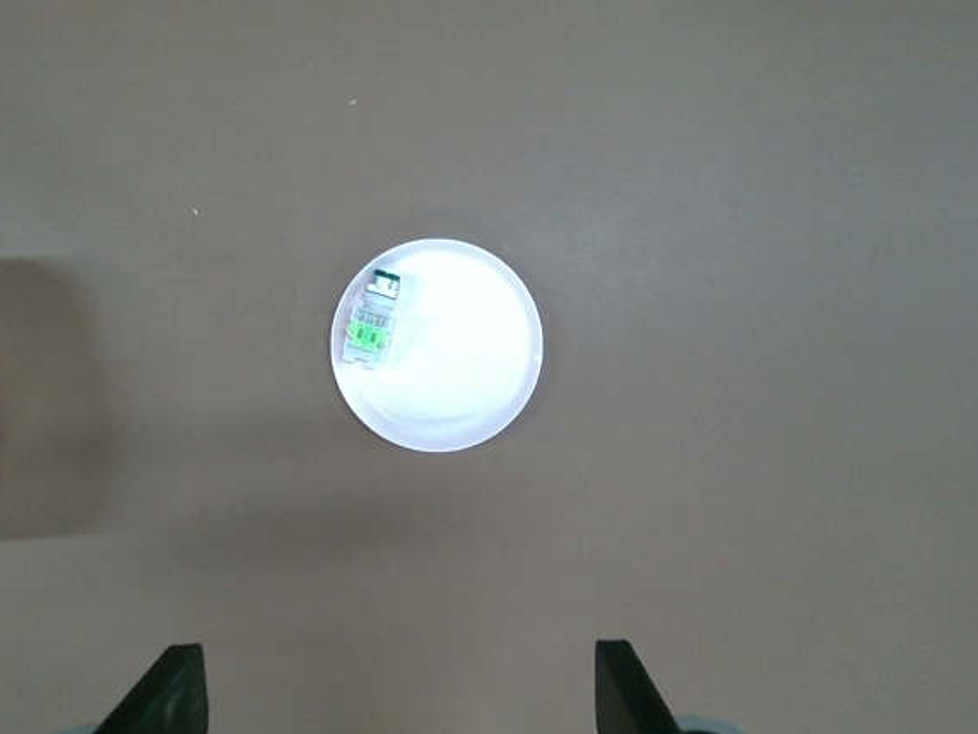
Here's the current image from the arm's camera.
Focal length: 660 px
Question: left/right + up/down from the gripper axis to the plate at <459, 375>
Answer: right 27 mm, up 43 mm

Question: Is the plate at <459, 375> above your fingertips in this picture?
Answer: yes

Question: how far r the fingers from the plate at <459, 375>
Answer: about 440 mm

